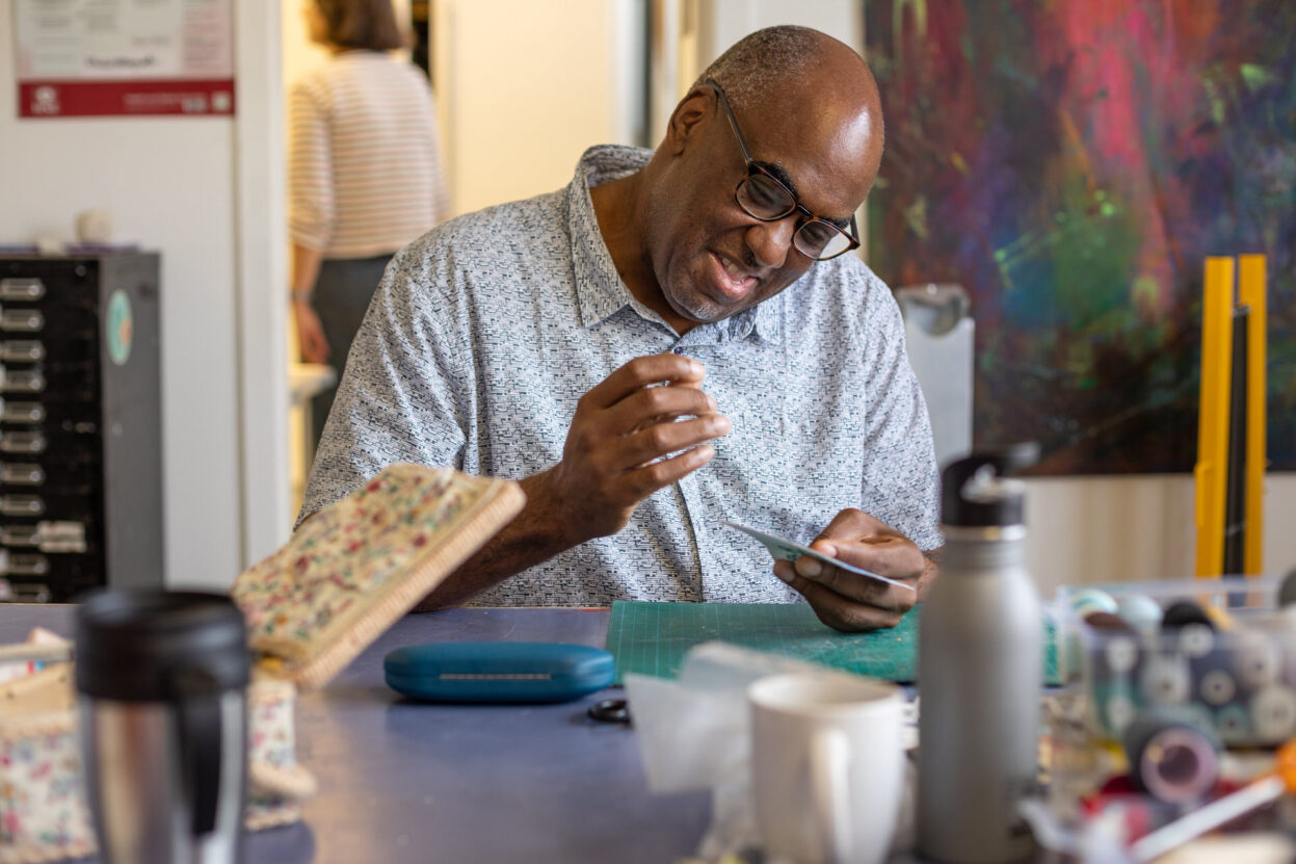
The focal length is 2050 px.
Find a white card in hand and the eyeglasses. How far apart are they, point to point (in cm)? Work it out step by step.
White card in hand: at (798, 550), depth ≈ 140.2 cm
Eyeglasses: at (785, 203), depth ≈ 166.7 cm
Gap in the image plane ≈ 26.7 cm
Depth gap = 166.7 - 140.2 = 26.5 cm
Total distance = sqrt(gap in the image plane^2 + depth gap^2) = sqrt(26.7^2 + 26.5^2) = 37.6 cm
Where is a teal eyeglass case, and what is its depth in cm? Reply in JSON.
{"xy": [497, 671], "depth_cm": 131.1}
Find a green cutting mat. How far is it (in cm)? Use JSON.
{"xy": [766, 632], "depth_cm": 148.6}
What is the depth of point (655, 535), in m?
1.744
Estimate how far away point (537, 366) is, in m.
1.747
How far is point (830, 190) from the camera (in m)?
1.666
